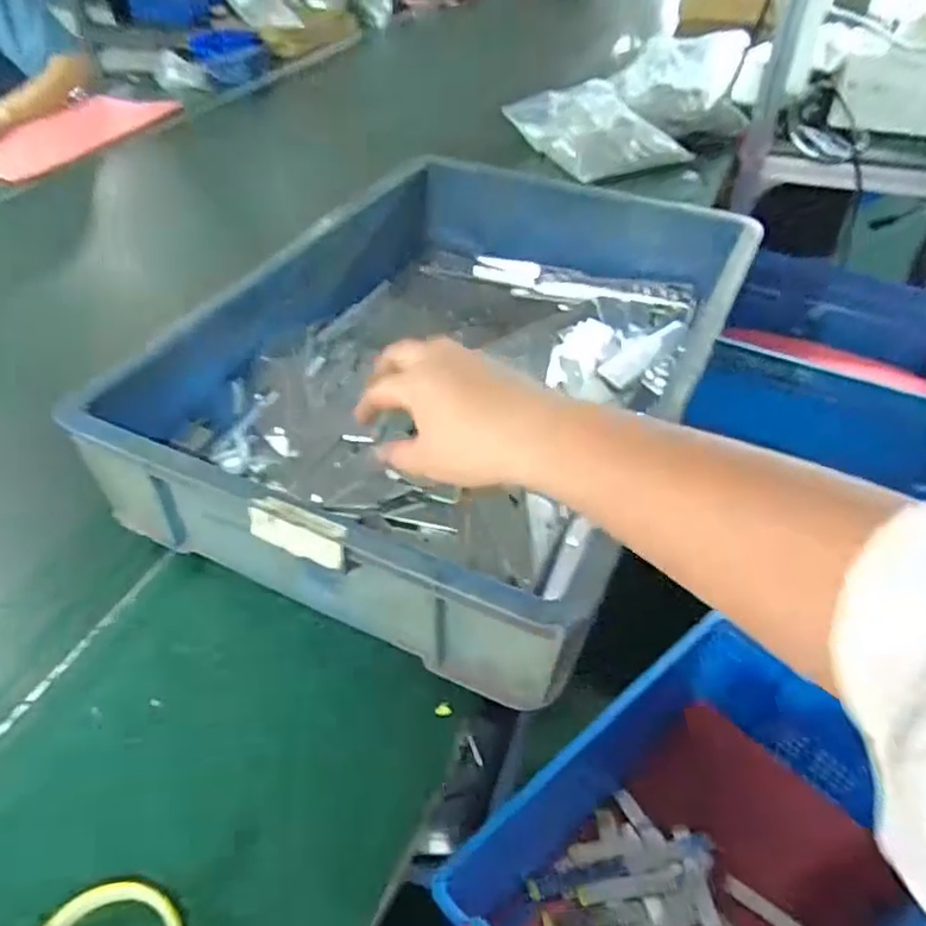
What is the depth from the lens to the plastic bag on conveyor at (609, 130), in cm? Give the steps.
Edge pixels: (502, 107), (694, 157)
Real size across the line of sight ~ 34.9 cm
Size in the image = sqrt((694 - 502)**2 + (157 - 107)**2) = 198 px
Focal length ~ 720 px
Depth = focal length * real size / size in the image = 720 * 34.9 / 198 = 126.9 cm
